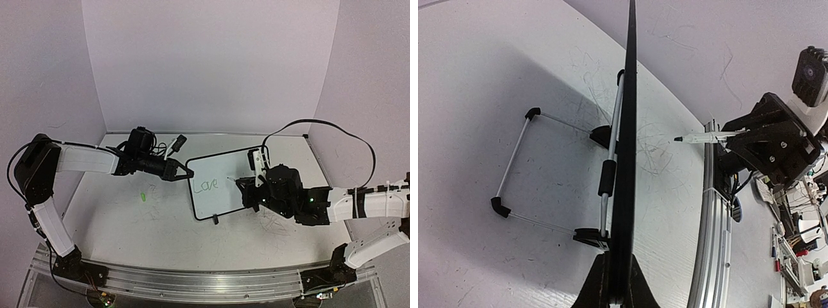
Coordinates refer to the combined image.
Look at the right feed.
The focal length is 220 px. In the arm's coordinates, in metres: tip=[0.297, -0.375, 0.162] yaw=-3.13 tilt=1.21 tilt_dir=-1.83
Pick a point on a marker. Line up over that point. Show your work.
Marker: at (703, 137)
Going straight down, the gripper lands at: (531, 275)
Offset right in the image: about 0.075 m
Offset up in the image: about 0.101 m
Image right, in the arm's axes = (cos(yaw), sin(yaw)) = (cos(-3.13), sin(-3.13)) = (-1.000, -0.012)
Image up, in the arm's axes = (-sin(yaw), cos(yaw)) = (0.012, -1.000)
Move = offset right * image right + offset up * image up = 0.075 * (-1.000, -0.012) + 0.101 * (0.012, -1.000) = (-0.074, -0.102) m
Target = tip + move = (0.297, -0.375) + (-0.074, -0.102) = (0.223, -0.477) m
Length of the move = sqrt((-0.074)^2 + (-0.102)^2) = 0.126 m
Lined up to begin with (within 0.02 m)? 0.126 >= 0.02, so no
